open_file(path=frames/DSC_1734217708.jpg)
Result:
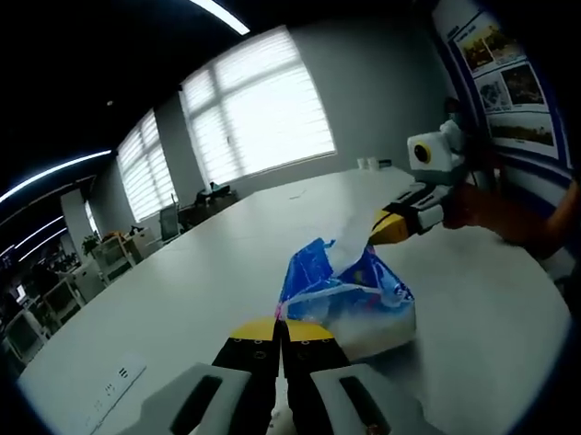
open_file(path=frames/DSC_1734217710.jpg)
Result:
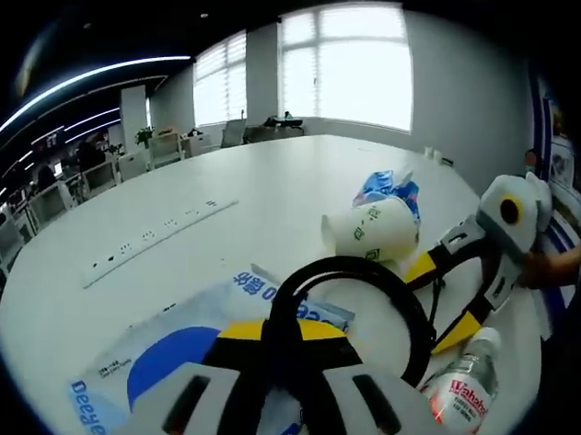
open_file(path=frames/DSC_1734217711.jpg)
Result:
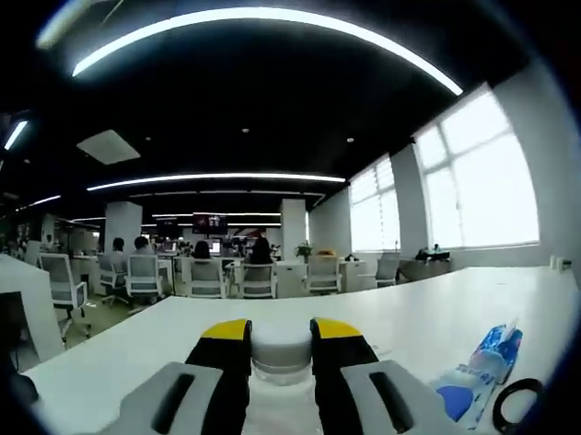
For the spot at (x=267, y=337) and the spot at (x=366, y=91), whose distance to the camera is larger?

spot at (x=366, y=91)

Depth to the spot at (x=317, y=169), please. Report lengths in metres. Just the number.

4.26

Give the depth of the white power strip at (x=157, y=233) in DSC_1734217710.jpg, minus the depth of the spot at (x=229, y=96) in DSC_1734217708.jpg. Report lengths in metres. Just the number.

-1.72

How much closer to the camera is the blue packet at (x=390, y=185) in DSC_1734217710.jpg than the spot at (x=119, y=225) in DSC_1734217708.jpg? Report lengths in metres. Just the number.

3.11

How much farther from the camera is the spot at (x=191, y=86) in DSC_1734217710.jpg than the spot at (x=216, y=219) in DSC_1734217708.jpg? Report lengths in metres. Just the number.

2.10

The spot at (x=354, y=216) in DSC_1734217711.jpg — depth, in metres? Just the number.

4.42

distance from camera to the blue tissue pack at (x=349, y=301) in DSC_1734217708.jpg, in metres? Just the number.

0.11

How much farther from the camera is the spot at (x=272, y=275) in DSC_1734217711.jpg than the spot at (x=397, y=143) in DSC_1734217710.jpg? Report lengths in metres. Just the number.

0.85

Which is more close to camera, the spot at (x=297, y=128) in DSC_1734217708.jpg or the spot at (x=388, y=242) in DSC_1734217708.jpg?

spot at (x=388, y=242) in DSC_1734217708.jpg

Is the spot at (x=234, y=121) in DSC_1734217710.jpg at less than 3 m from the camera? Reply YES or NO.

YES

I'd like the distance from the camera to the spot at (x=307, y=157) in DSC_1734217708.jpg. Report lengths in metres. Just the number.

1.99

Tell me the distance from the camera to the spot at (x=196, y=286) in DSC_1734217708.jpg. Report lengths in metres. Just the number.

0.35

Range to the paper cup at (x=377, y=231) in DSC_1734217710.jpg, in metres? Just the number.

0.16

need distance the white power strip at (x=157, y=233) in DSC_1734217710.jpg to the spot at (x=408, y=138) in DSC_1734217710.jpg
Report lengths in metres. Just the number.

2.17

